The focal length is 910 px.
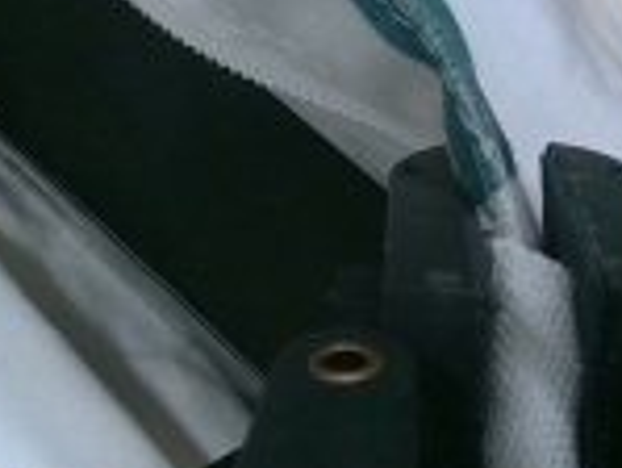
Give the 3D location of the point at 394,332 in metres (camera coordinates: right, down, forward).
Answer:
(0.007, 0.008, 0.079)

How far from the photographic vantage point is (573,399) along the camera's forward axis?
8.2 centimetres

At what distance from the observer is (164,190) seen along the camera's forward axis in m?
0.201

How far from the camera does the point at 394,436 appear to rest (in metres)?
0.064

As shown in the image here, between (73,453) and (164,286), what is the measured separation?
0.140 feet

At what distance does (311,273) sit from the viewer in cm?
19.3

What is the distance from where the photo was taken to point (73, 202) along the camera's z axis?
202 mm

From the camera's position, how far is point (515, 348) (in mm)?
84

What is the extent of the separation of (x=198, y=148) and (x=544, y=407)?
0.442 feet

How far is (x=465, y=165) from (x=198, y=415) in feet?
0.475

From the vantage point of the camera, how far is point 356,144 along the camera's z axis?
19.8 centimetres

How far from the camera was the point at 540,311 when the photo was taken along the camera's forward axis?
0.085 meters

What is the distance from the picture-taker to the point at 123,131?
20.5 cm

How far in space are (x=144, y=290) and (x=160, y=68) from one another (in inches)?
2.37

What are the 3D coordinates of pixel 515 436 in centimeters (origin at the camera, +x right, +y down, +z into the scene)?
(1.9, 1.8, 8.2)

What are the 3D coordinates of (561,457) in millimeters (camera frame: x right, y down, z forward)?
(23, 20, 81)
